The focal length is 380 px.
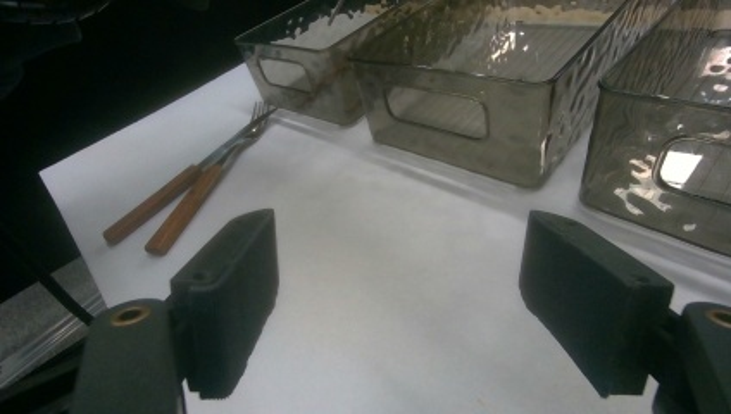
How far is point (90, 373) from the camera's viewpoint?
5.1 centimetres

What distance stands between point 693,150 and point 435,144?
0.15m

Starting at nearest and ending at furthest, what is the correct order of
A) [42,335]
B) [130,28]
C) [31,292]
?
[130,28] → [42,335] → [31,292]

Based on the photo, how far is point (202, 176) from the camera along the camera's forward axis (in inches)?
13.16

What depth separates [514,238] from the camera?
221 millimetres

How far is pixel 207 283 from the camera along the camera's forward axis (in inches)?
2.62

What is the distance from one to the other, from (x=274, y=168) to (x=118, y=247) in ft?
0.47

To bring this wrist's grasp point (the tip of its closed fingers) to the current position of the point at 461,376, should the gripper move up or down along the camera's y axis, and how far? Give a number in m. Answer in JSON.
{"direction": "down", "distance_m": 0.072}

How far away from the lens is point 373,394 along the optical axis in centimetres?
17.7

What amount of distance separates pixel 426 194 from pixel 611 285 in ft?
0.66

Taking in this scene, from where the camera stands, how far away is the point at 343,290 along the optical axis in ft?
0.74

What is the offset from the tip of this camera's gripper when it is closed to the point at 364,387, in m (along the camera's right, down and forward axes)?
(-0.009, 0.081, 0.068)

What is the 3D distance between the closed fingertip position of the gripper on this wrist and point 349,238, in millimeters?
144

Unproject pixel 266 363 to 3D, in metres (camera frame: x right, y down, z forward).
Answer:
(-0.053, 0.085, 0.202)

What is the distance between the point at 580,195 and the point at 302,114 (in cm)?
27.7

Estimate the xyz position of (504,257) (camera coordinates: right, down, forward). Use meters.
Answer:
(0.079, 0.029, 0.213)

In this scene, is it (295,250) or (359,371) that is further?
(295,250)

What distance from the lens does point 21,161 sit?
0.94 metres

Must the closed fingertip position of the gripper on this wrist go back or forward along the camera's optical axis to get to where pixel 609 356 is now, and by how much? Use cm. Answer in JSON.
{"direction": "back", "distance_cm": 4.2}

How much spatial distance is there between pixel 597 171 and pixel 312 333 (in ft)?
0.59

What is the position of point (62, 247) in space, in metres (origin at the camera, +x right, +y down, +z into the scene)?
(-0.932, 0.126, 1.147)

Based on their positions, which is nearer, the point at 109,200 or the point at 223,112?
the point at 109,200

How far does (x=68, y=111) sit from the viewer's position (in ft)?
2.95

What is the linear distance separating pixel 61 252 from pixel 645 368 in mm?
1476

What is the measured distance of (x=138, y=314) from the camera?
2.59 inches

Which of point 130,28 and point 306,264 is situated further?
point 130,28

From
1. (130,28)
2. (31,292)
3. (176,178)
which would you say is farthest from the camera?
(31,292)
